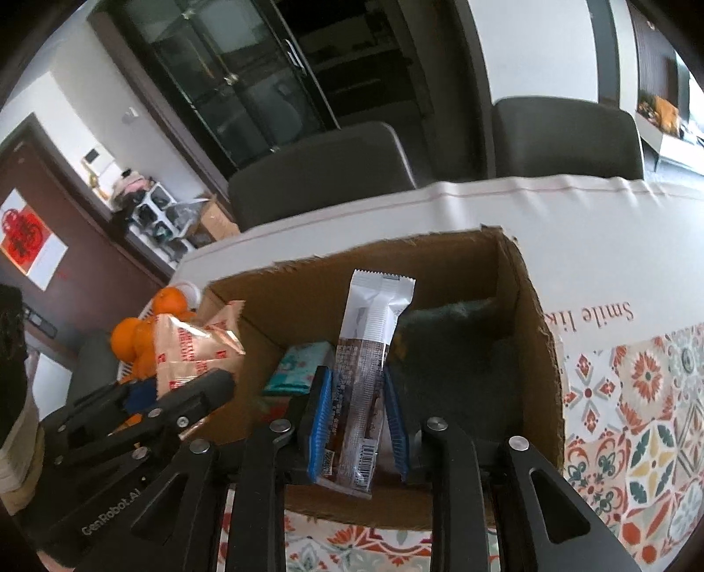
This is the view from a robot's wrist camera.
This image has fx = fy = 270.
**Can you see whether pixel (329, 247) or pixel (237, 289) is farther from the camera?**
pixel (329, 247)

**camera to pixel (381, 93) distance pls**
2276 mm

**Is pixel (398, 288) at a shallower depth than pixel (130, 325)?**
yes

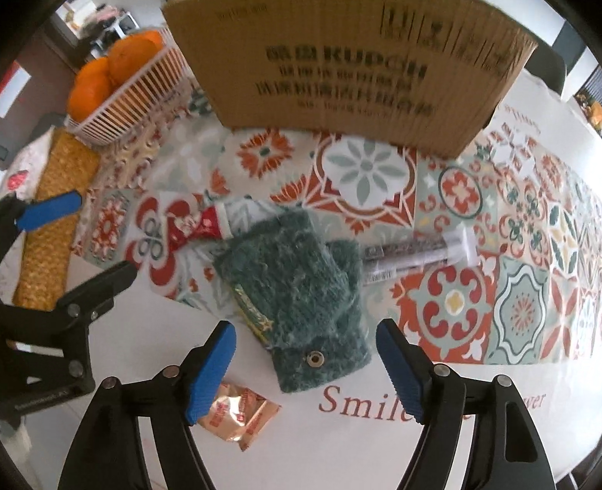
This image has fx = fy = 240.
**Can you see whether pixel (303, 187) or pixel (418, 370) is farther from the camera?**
pixel (303, 187)

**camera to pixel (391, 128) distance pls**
169 mm

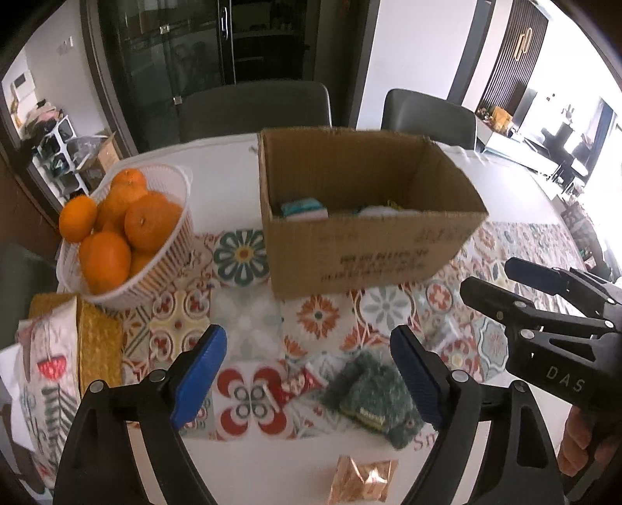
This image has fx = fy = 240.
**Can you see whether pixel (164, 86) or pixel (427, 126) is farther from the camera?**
pixel (164, 86)

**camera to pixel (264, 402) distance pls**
240 mm

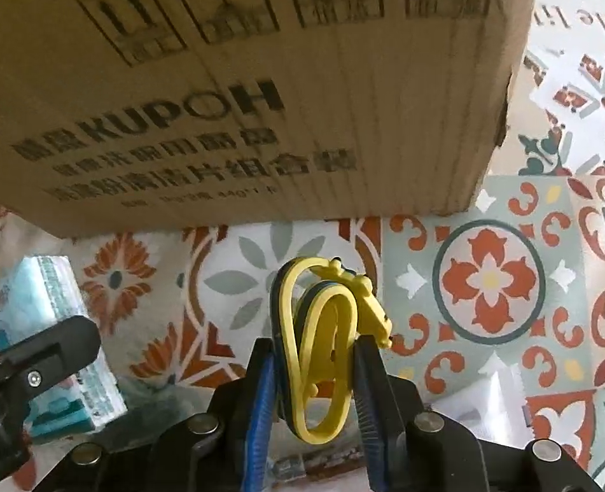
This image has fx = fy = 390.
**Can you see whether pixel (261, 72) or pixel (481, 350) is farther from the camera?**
pixel (481, 350)

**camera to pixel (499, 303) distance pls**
147 mm

